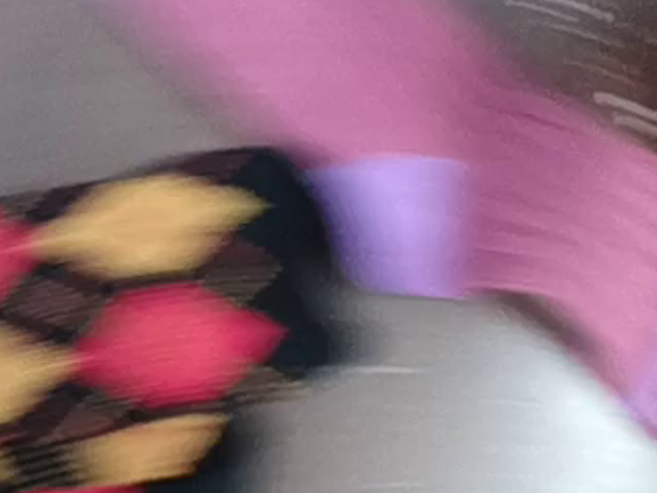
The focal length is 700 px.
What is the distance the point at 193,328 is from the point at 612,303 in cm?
13.4

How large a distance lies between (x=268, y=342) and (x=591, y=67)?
0.148 meters

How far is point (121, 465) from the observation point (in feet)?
0.630

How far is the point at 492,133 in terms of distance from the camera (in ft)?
0.739

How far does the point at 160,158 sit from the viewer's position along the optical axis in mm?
220

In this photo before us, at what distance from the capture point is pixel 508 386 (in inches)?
8.29

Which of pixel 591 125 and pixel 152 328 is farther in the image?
pixel 591 125

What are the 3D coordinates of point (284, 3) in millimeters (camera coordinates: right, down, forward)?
(-13, -84, 232)

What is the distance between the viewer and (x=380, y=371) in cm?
21.0

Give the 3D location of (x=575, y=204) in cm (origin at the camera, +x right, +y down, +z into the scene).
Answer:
(8.2, -1.5, 22.2)

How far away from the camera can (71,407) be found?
7.58 inches

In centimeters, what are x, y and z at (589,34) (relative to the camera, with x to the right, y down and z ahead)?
(9.6, -7.7, 23.6)

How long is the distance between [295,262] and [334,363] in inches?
1.29

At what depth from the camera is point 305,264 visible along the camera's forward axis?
0.210 metres

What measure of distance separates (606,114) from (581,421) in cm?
10.4

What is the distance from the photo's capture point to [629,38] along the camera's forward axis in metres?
0.237

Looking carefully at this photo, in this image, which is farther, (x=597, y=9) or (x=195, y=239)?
(x=597, y=9)

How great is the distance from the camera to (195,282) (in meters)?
0.203

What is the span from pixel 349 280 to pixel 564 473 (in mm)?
92

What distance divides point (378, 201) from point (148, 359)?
85 millimetres

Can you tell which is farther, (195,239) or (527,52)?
(527,52)
